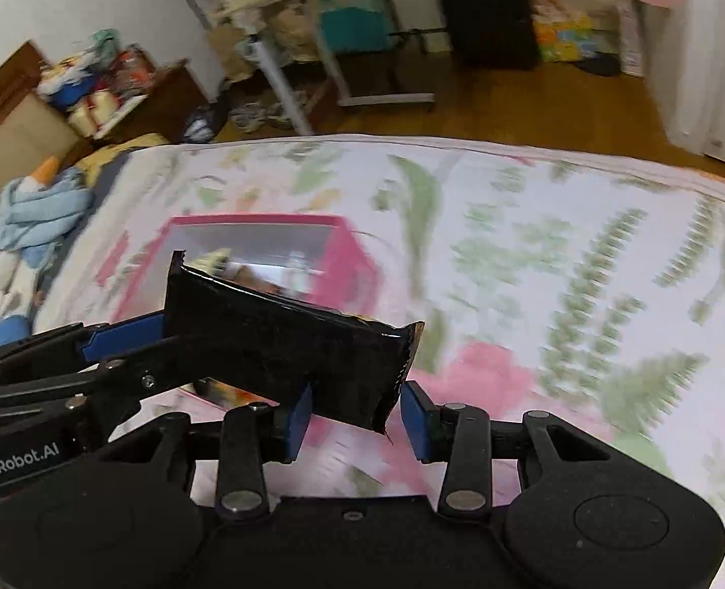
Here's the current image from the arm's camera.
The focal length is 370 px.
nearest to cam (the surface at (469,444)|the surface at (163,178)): the surface at (469,444)
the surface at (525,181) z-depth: 43 centimetres
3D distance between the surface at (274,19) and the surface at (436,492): 170 centimetres
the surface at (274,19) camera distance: 126 centimetres
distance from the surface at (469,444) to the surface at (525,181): 43 centimetres
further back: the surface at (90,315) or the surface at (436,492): the surface at (90,315)
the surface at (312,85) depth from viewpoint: 146 centimetres
